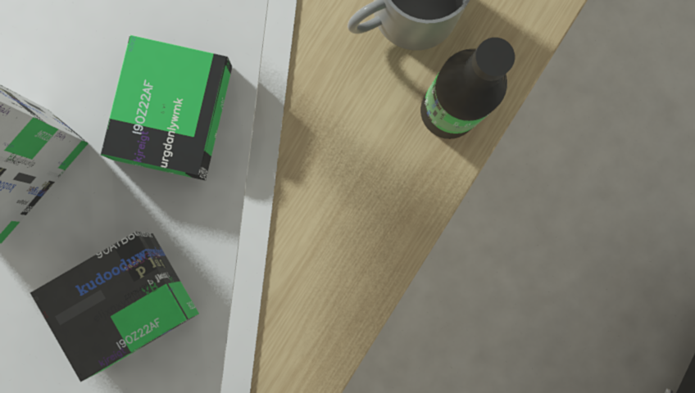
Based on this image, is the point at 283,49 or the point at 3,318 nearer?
the point at 3,318

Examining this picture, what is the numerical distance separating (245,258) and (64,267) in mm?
291

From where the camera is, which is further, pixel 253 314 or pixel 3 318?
pixel 253 314

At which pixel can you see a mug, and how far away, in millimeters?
(407, 26), 774 millimeters

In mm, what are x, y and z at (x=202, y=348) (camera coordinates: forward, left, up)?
(547, 98, -102)

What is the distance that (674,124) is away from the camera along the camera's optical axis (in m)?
1.564

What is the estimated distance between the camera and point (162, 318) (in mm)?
497

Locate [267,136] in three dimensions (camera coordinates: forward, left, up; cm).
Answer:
(83.5, 8.2, 6.2)

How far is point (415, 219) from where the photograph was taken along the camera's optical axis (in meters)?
0.839

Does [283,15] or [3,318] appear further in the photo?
[283,15]

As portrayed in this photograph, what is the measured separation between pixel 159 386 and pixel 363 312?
31.9 cm

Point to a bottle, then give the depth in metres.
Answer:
(467, 88), 0.673 metres

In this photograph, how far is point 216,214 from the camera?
55.4 centimetres

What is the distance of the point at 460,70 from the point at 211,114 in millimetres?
238

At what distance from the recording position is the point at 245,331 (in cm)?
82.1

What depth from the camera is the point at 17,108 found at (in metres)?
0.430

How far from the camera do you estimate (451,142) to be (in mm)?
845

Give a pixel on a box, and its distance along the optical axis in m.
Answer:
[167,107], 0.528 m

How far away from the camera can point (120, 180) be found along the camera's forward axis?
1.817 ft

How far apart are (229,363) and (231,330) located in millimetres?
33
